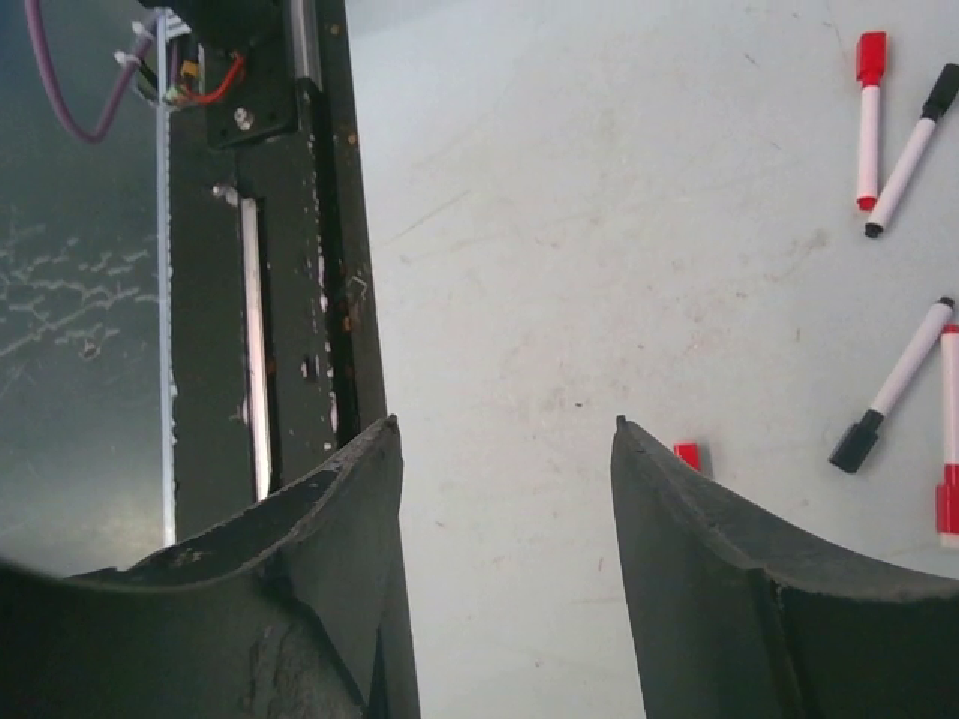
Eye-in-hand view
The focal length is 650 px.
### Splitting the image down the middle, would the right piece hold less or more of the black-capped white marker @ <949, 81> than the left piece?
more

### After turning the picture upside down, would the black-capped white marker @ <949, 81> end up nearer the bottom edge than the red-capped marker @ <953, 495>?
yes

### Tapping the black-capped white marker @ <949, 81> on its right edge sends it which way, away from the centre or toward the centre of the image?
toward the centre

